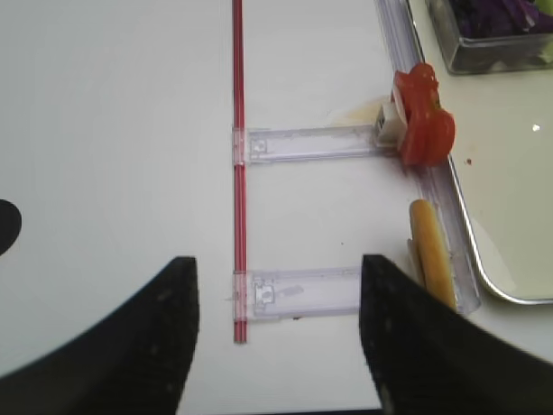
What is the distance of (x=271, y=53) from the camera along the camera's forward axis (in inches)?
18.33

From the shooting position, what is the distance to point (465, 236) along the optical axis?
360mm

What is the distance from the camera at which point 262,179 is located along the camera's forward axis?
15.92 inches

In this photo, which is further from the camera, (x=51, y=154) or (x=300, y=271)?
(x=51, y=154)

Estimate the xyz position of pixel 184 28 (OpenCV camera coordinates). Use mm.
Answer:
(-102, -199, 485)

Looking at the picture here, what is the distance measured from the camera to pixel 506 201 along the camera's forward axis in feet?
1.26

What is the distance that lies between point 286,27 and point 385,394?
44.8 centimetres

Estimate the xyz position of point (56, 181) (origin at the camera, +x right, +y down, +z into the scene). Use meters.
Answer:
(-0.203, -0.024, 0.411)

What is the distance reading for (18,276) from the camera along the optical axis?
37.5 centimetres

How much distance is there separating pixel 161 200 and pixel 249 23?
9.04 inches

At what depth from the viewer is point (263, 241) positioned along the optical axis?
38.0cm

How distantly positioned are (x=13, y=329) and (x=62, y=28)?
32.8 cm

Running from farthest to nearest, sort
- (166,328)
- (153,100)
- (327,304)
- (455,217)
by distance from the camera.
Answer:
(153,100) → (455,217) → (327,304) → (166,328)

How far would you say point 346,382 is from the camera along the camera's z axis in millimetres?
333

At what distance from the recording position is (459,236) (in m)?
0.37

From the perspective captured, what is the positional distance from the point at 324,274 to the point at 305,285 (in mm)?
18

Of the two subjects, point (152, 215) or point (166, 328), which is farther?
point (152, 215)

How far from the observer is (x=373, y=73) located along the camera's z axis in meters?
0.45

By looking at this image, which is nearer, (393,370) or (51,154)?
(393,370)

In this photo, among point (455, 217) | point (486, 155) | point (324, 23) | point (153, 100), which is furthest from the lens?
point (324, 23)

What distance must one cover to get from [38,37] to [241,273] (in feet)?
1.18

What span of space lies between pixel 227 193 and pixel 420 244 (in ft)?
0.60

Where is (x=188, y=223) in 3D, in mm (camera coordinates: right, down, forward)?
(-78, 14, 389)
